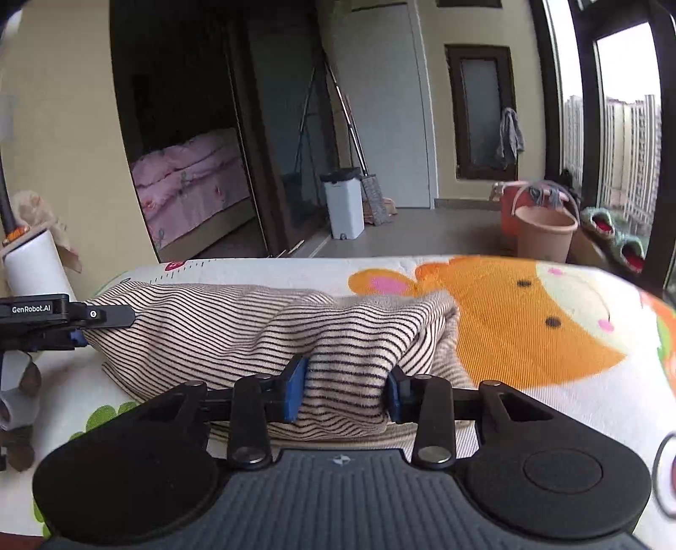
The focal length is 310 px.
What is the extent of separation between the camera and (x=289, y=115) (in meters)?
1.851

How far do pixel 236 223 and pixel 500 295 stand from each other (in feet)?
6.918

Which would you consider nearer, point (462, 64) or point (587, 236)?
point (587, 236)

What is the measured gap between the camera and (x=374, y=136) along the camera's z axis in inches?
77.90

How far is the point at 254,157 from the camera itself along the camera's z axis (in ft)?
4.495

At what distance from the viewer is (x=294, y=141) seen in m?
1.967

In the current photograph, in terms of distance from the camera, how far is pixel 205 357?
18.2cm

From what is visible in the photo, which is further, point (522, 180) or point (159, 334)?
point (522, 180)

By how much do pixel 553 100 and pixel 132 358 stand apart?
2261mm

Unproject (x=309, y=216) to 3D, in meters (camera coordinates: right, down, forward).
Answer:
(-0.194, -0.433, 1.879)

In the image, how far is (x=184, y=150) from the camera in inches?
59.04

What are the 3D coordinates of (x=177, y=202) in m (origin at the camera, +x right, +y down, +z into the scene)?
(-0.925, -0.476, 1.555)

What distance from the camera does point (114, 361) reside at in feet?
0.688

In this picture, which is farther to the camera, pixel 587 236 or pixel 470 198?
pixel 470 198

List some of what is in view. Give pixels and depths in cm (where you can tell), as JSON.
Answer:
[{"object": "pink bucket", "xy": [545, 232], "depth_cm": 103.7}, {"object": "orange cartoon animal", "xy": [519, 313], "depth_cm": 23.7}, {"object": "white roll", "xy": [33, 267]}, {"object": "striped garment", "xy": [236, 321]}, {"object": "mat", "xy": [528, 339], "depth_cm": 20.9}, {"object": "white bin", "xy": [344, 207], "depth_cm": 173.8}]

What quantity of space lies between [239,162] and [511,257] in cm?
178.1

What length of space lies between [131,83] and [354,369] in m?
2.238

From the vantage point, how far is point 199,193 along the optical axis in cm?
169.6
